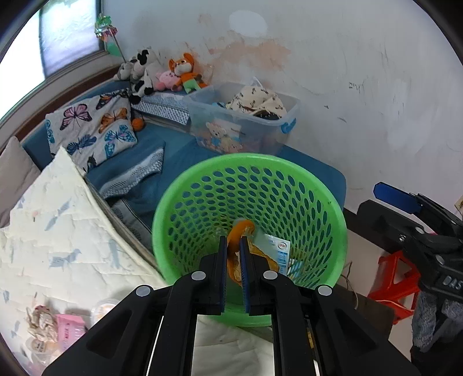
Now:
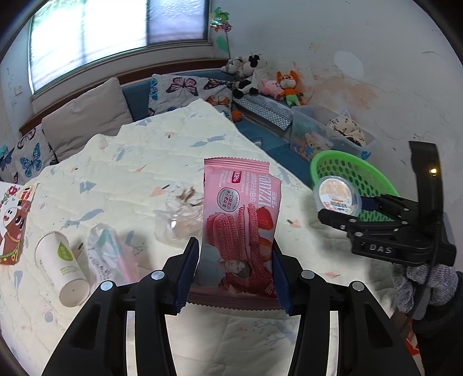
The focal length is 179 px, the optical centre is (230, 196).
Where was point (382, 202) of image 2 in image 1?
moved
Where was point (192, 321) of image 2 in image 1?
out of view
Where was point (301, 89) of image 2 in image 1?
[200, 70]
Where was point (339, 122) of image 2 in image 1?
[244, 96]
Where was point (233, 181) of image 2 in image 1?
out of view
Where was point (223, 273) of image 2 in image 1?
out of view
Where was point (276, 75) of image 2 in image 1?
[168, 64]
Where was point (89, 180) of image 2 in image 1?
out of view
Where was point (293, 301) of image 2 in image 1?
on the gripper
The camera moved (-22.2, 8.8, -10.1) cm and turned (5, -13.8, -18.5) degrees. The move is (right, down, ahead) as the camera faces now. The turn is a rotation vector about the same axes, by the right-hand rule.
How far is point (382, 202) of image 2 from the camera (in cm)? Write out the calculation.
Match in image 1: it moved, so can't triangulate
Depth ≈ 17.1 cm
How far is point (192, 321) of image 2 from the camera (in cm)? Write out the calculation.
Match in image 1: out of view, so can't triangulate
Depth ≈ 15.5 cm
